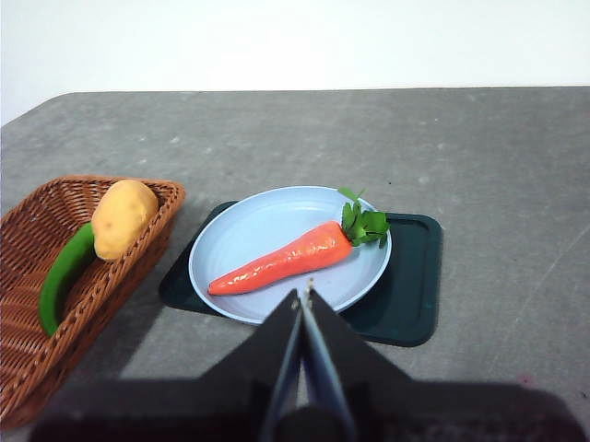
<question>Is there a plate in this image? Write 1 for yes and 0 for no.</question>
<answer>1</answer>
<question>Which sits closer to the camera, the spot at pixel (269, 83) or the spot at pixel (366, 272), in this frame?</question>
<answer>the spot at pixel (366, 272)</answer>
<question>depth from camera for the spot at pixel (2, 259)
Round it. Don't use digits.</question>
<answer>forty-four centimetres</answer>
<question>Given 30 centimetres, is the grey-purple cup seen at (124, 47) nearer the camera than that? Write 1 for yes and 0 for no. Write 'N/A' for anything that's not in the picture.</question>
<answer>N/A</answer>
